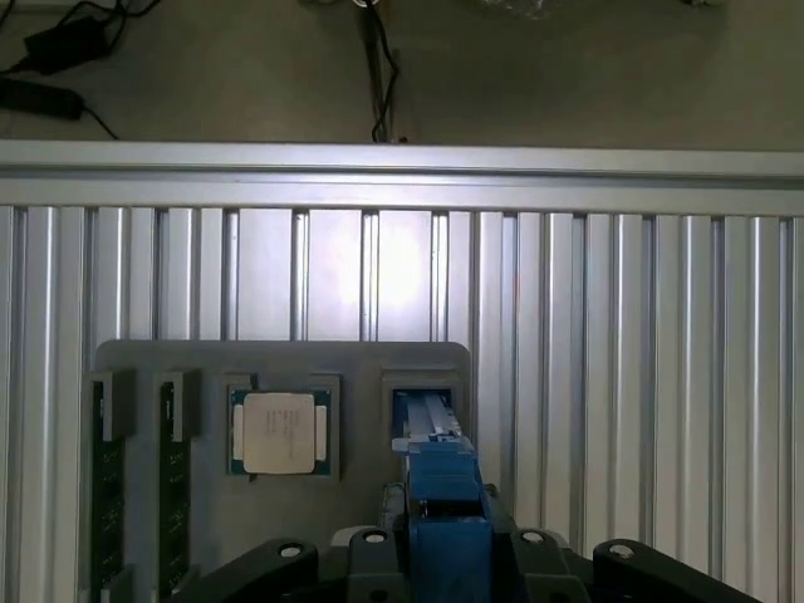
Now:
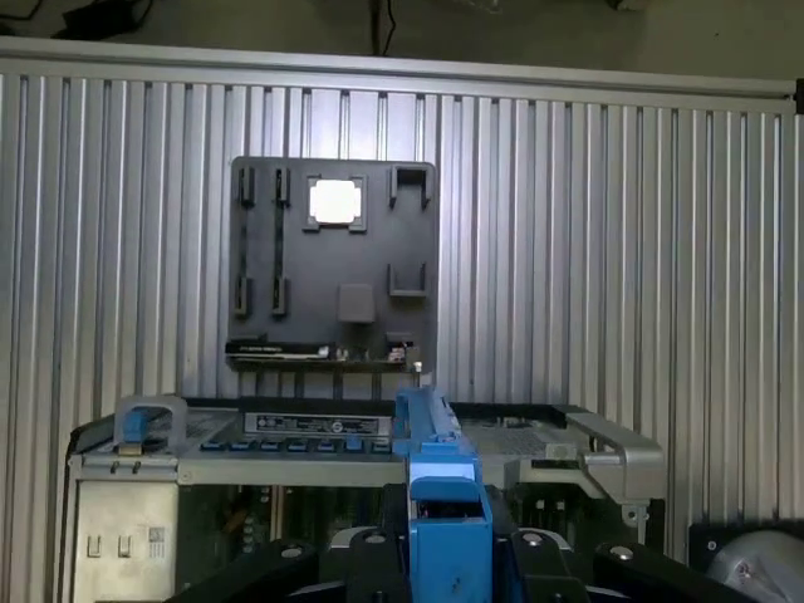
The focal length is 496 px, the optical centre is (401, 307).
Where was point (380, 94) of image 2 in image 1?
[364, 213]
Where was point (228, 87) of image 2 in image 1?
[90, 209]
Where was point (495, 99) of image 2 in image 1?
[580, 215]
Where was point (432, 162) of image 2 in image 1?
[463, 338]
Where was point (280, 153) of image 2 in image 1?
[186, 330]
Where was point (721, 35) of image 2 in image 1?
out of view
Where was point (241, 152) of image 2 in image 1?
[117, 329]
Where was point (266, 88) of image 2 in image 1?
[159, 209]
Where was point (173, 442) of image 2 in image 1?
out of view
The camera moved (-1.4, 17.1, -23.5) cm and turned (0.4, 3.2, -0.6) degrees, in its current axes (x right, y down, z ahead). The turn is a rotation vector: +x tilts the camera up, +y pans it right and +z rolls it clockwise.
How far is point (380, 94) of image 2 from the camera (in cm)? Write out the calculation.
In image 1: (364, 213)
Lens distortion: small
Corrected for the turn = (364, 213) rotated by (-0.4, -3.2, 0.6) degrees = (337, 216)
Parallax in y = 216 - 94 = 122 px
Pixels from centre = 216 - 307 = -91 px
Depth = (focal length × move down - pixels from centre × move ahead) / parallax = (496 × 17.1 - (-91) × (-23.5)) / 122 = (8481.6 - 2138.5) / 122 = 6343.1 / 122 = 52.0 cm
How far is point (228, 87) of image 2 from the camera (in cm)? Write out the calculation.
In image 1: (90, 209)
Lens distortion: small
Corrected for the turn = (90, 209) rotated by (-0.4, -3.2, 0.6) degrees = (52, 205)
Parallax in x = 52 - 228 = -176 px
Pixels from centre = 52 - 401 = -349 px
Depth = (focal length × move right - pixels from centre × move ahead) / parallax = (496 × (-1.4) - (-349) × (-23.5)) / (-176) = (-694.4 - 8201.5) / (-176) = -8895.9 / (-176) = 50.5 cm
